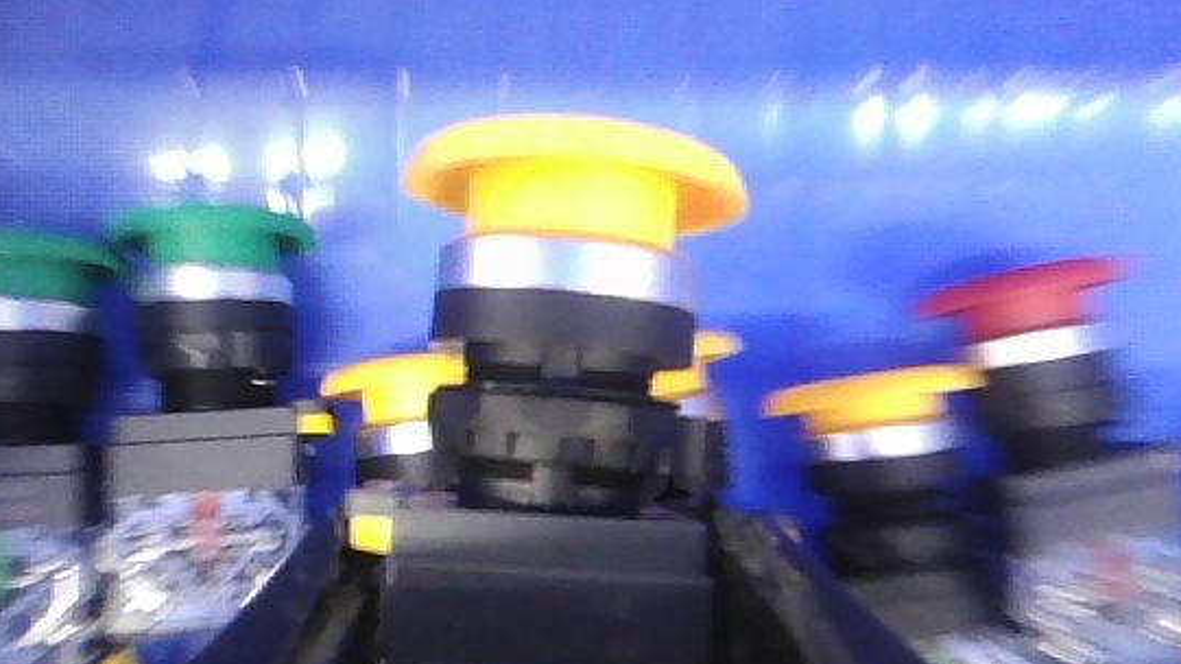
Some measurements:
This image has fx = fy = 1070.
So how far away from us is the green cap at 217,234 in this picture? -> 19.5 centimeters.
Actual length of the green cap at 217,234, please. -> 3.5 centimeters.
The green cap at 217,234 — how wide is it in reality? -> 1.1 centimeters.
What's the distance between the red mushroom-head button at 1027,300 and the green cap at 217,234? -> 15.0 centimeters.
